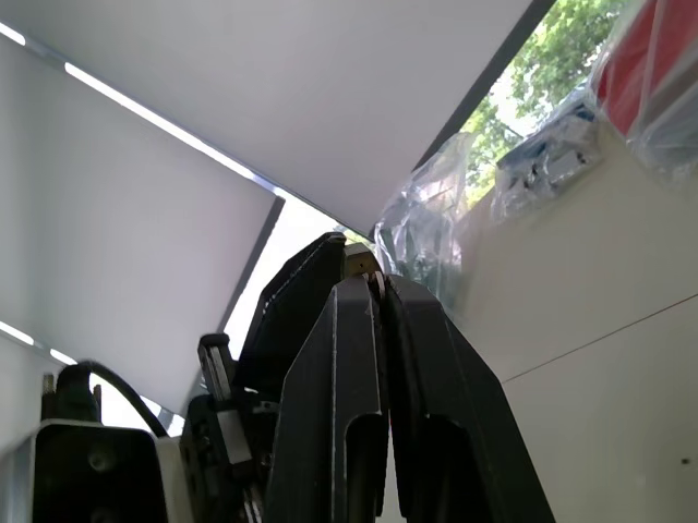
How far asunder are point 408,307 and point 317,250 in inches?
2.16

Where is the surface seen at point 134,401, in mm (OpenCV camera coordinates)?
(-78, 52, 158)

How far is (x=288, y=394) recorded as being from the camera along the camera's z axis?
6.4cm

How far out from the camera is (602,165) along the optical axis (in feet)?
1.317

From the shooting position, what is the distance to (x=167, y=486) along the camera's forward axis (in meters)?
0.131

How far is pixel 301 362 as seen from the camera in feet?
0.226

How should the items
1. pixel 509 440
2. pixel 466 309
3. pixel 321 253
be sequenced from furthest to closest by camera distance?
1. pixel 466 309
2. pixel 321 253
3. pixel 509 440

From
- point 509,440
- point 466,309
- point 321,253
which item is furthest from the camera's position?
point 466,309

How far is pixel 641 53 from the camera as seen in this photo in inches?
12.22

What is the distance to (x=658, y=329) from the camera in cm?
25.4

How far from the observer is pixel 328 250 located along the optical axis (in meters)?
0.127

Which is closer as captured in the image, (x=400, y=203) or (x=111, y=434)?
(x=111, y=434)

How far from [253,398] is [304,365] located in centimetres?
9.1

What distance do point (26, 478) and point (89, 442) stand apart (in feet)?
0.052

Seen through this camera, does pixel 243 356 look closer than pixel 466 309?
Yes

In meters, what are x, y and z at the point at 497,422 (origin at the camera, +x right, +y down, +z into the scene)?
(0.022, 0.023, 0.060)

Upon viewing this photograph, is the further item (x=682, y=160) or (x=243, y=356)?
(x=682, y=160)

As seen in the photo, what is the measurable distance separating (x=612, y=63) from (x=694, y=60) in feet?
0.347

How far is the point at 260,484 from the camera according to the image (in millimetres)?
128

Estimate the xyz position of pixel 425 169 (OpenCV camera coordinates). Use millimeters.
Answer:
(115, -131, 604)

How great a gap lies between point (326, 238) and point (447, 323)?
0.197ft

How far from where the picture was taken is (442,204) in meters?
0.597
